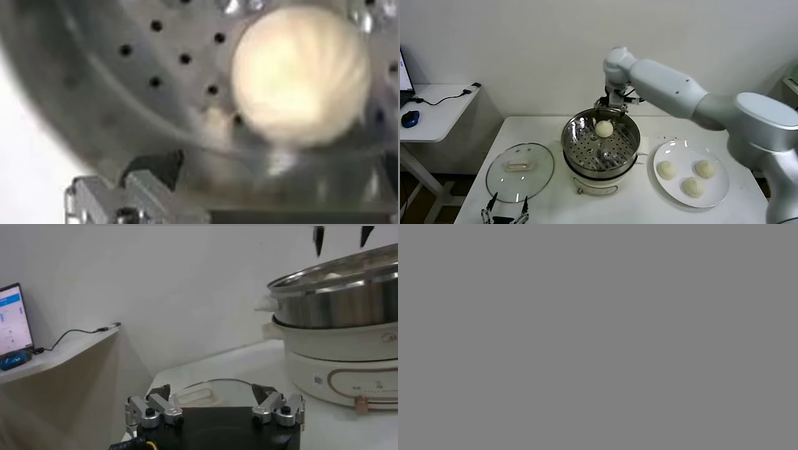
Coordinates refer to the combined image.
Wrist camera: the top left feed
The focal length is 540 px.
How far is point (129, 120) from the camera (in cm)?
28.6
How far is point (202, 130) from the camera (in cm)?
31.2
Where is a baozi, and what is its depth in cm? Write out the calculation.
Position in the image: (299, 70)
Edges: (231, 77), (369, 77)
Apparent size = 369 - 231 = 138 px
Physical size: about 7.0 cm
Distance from the camera = focal length * physical size / apparent size = 540 * 7.0 / 138 = 27.4 cm
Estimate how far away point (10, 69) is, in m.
0.216
